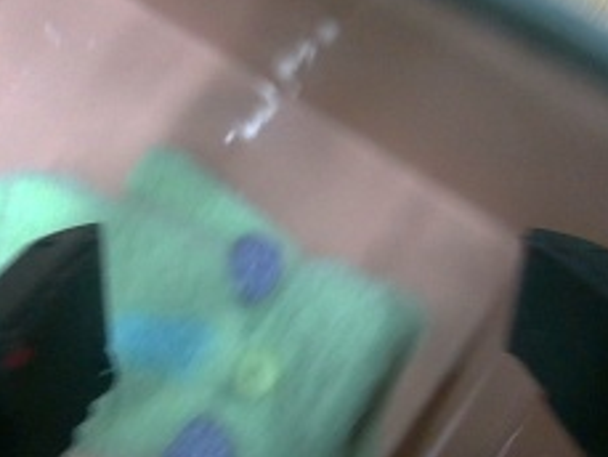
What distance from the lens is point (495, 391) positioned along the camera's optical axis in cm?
16.6

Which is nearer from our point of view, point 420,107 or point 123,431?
point 123,431

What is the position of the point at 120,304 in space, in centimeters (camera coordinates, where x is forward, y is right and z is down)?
(13.3, -4.4, 1.8)

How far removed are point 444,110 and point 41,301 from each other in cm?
10.6

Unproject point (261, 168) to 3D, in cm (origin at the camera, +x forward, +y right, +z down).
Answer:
(18.6, -1.4, -1.9)

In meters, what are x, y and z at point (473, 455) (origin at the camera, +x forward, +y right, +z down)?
(0.162, 0.047, 0.063)

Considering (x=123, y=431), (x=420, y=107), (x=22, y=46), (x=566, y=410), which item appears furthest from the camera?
(x=22, y=46)

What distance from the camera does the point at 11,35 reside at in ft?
0.674

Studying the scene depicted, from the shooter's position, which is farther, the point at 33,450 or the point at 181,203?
the point at 181,203

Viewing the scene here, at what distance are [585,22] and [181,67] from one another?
0.437 feet

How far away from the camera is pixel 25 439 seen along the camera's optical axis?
0.065 m

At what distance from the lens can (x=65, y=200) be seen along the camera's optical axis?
0.443 feet

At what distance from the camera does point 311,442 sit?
12.8cm

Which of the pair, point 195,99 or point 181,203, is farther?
point 195,99

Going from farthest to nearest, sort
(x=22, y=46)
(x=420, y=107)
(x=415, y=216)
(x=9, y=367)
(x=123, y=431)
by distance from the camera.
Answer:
(x=22, y=46)
(x=415, y=216)
(x=420, y=107)
(x=123, y=431)
(x=9, y=367)

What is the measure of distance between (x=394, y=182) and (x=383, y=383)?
0.071 m

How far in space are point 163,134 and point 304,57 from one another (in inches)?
2.17

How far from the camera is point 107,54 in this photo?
20.0 centimetres

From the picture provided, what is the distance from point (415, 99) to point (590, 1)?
3.55 inches

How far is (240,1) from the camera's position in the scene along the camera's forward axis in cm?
16.8

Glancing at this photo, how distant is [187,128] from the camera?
0.191m

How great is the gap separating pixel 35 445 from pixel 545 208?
12.7cm

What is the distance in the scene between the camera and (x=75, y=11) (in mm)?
206
